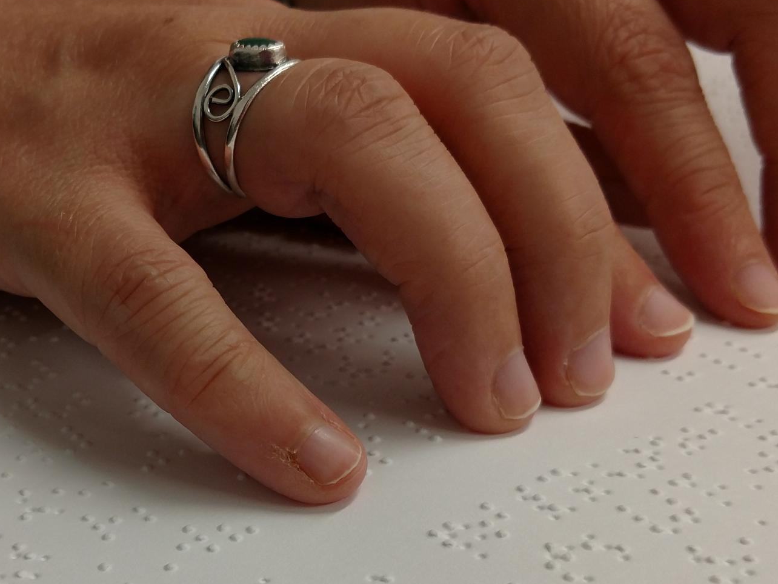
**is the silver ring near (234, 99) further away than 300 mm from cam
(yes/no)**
no

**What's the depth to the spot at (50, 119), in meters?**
0.185

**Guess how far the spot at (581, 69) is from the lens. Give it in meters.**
0.205

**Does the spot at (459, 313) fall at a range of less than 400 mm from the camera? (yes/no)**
yes

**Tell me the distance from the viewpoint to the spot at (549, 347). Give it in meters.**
0.171

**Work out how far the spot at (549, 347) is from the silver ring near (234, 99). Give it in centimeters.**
5.4

